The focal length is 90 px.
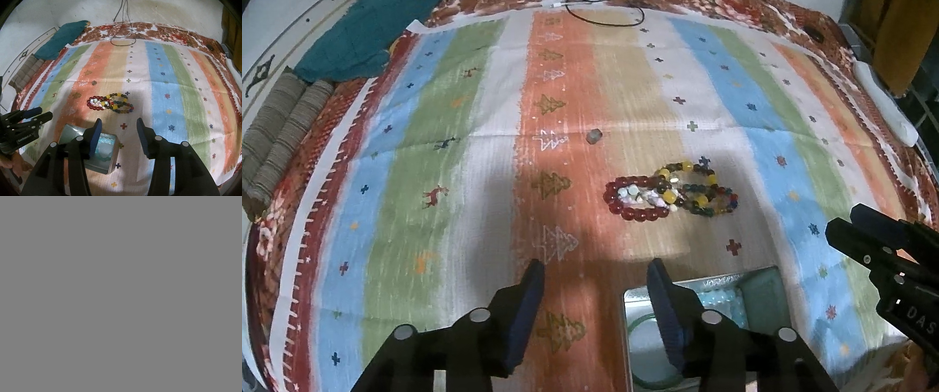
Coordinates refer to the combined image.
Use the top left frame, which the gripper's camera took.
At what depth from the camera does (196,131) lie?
20.9cm

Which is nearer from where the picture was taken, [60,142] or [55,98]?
[60,142]

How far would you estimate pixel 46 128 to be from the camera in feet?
0.842

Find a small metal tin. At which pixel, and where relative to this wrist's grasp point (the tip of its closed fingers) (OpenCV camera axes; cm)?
(112,157), offset (-1.7, 8.2, 3.3)

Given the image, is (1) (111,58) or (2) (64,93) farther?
(1) (111,58)

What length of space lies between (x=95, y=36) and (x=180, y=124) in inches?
33.61

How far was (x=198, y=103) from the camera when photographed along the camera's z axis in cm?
26.3

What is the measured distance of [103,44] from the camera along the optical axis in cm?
54.6

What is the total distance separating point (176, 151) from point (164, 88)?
28.8 cm

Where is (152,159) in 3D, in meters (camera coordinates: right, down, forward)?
(0.080, 0.156, 0.190)

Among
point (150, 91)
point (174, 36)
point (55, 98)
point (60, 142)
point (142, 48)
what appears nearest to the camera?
point (60, 142)

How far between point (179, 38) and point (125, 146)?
2.847ft

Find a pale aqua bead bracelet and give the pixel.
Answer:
(105, 149)

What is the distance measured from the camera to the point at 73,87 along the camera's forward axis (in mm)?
357

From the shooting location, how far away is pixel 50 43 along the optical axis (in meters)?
0.552

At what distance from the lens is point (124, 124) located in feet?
0.852

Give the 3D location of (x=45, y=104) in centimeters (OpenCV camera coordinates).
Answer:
(-34.4, 2.9, 32.3)

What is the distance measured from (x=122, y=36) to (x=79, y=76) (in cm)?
48.1

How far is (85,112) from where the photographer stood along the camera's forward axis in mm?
289
